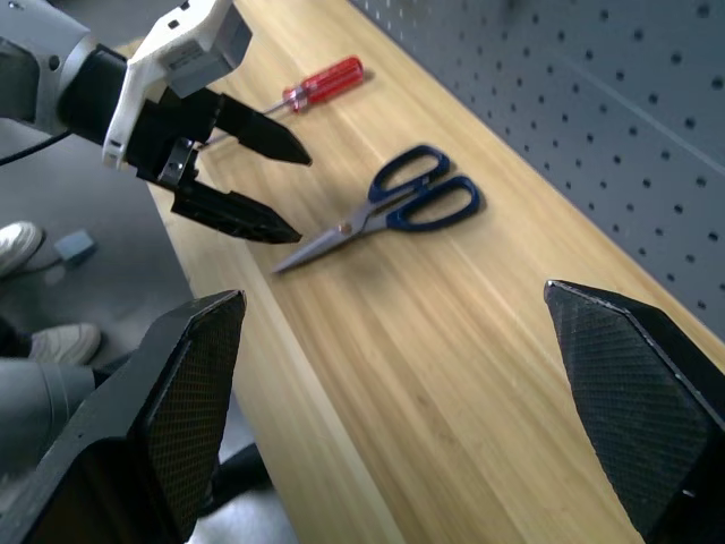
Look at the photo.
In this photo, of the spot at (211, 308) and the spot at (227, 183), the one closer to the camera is the spot at (211, 308).
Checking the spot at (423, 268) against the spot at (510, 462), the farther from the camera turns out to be the spot at (423, 268).
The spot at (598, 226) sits 32.7 centimetres from the camera.
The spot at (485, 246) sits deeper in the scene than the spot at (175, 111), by 7.9 centimetres.
